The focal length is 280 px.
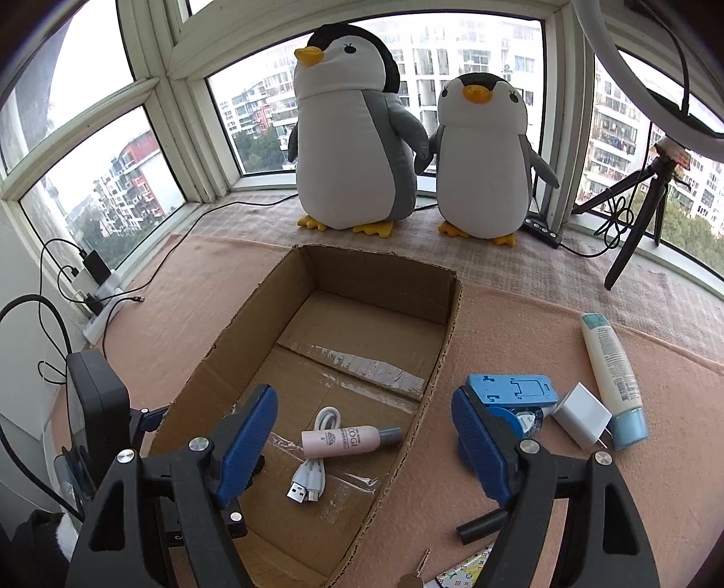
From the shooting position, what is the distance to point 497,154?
0.784ft

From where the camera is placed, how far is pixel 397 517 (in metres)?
0.161

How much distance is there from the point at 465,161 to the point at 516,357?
215 mm

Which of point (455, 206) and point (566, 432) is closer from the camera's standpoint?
point (566, 432)

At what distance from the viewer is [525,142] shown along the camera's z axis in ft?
0.741

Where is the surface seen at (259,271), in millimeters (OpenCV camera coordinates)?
(-142, -58, 360)

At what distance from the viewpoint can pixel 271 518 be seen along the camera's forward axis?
165mm

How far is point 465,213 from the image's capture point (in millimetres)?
307

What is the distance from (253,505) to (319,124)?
0.403 m

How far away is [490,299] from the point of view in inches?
10.61

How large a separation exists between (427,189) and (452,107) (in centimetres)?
18.2

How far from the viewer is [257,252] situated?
15.32 inches

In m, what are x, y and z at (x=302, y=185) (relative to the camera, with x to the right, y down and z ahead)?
(-0.086, -0.182, 0.360)

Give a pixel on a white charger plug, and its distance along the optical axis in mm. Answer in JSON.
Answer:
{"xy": [581, 421], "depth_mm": 155}

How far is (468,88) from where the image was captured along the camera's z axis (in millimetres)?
199

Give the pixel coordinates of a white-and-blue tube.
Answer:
[612,377]

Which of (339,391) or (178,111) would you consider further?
(178,111)

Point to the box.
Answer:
[445,344]

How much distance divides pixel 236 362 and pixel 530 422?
251 mm

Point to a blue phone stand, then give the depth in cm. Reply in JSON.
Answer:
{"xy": [513, 389], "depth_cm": 19.4}

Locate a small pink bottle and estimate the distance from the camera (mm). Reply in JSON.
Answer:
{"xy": [345, 441], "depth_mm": 177}

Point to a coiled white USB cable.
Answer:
(314, 478)

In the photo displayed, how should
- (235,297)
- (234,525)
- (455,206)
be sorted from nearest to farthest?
1. (234,525)
2. (455,206)
3. (235,297)
